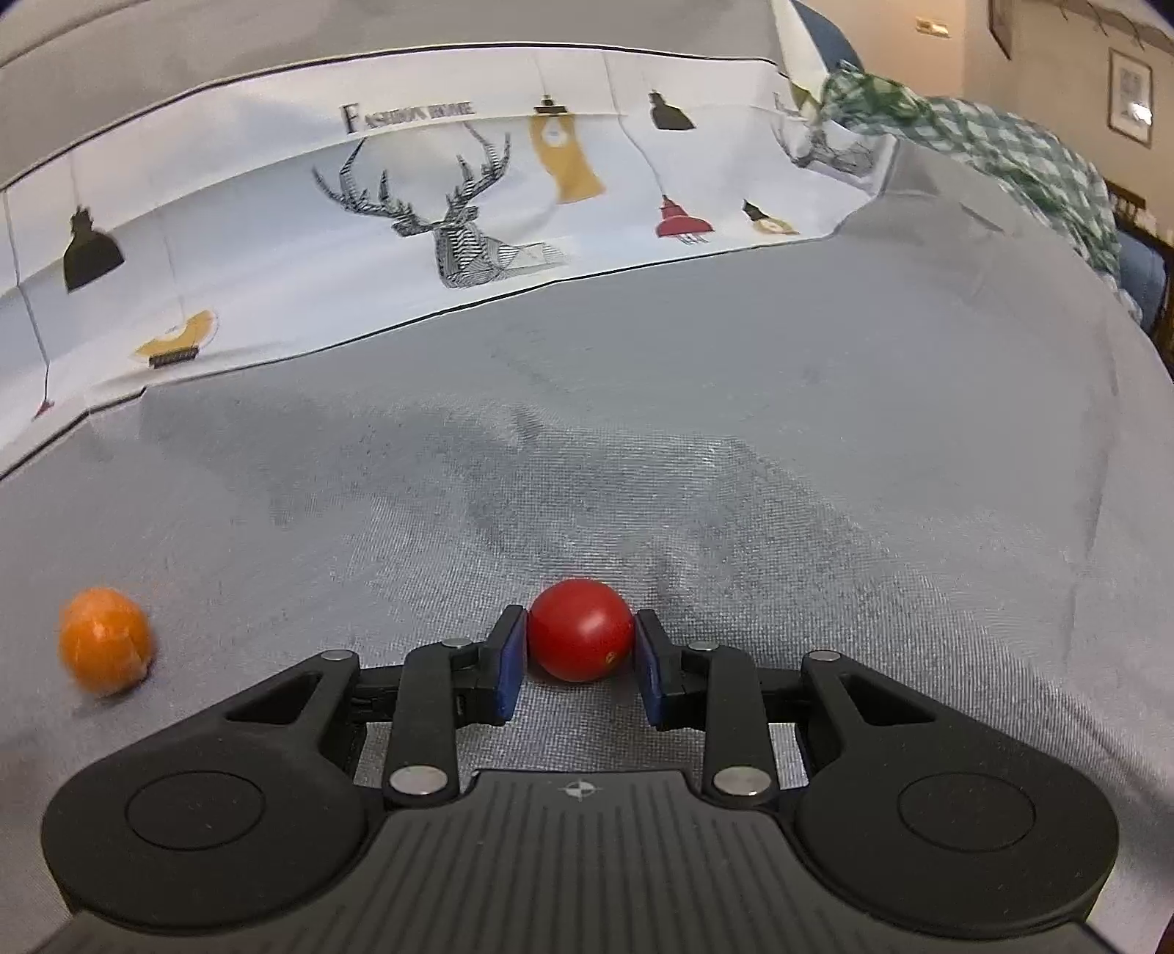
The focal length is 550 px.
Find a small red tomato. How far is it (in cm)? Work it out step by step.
Pixel: (580, 634)
Opposite edges: (580, 579), (580, 681)
Apparent size = 681 - 579 = 102 px
Real size ≈ 2.5 cm
Depth = focal length × real size / apparent size = 550 × 2.5 / 102 = 13.5 cm
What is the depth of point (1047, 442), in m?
0.240
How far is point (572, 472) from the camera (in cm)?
19.2
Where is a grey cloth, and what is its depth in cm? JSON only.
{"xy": [894, 442], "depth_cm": 22.8}
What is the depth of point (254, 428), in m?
0.230
